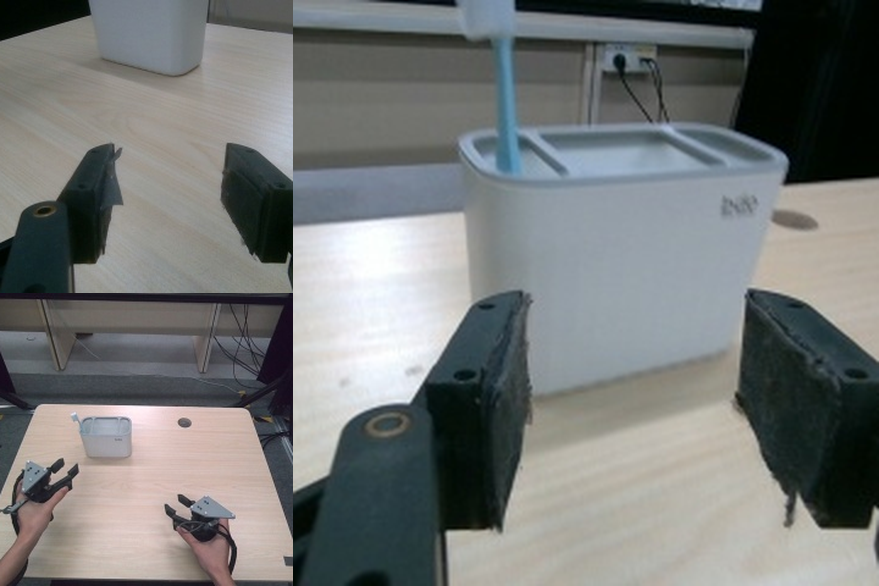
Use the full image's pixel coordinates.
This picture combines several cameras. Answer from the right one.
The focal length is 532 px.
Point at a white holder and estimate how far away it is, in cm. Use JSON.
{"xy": [621, 245], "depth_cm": 22.7}
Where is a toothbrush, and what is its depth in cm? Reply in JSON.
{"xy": [506, 98], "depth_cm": 18.8}
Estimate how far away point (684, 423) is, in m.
0.253
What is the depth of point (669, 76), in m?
1.677
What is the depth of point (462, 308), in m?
0.325
